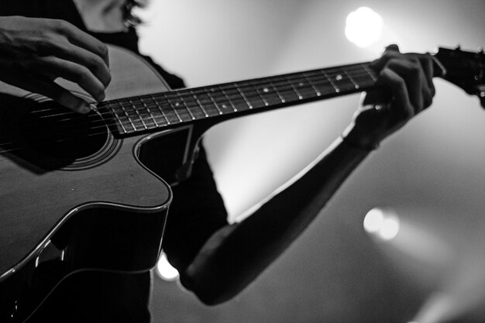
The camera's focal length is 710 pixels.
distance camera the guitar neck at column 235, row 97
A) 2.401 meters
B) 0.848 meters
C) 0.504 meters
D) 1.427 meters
B
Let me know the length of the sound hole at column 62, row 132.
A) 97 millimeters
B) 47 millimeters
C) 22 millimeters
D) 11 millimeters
A
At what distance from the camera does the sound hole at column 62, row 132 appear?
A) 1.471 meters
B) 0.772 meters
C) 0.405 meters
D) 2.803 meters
B
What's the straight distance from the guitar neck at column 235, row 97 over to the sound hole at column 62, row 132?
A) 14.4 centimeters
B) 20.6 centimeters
B
